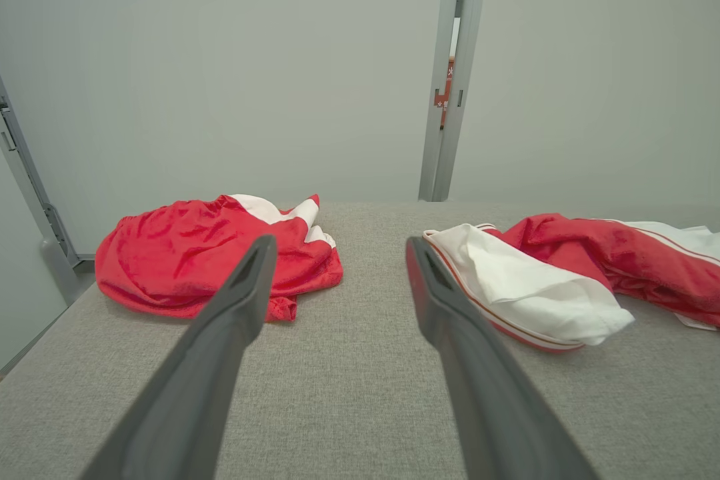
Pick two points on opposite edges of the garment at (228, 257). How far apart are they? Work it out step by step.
Real size ≈ 25.9 cm
Opposite edges: (95, 256), (339, 258)
Apparent size = sqrt((339 - 95)^2 + (258 - 256)^2) = 244 px
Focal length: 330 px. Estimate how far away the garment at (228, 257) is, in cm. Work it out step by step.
Depth = focal length * real size / apparent size = 330 * 25.9 / 244 = 35.0 cm
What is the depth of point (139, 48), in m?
0.662
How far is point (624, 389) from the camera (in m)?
0.217
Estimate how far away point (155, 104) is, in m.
0.715
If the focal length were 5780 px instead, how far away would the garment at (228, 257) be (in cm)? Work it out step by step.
Depth = focal length * real size / apparent size = 5780 * 25.9 / 244 = 613.5 cm
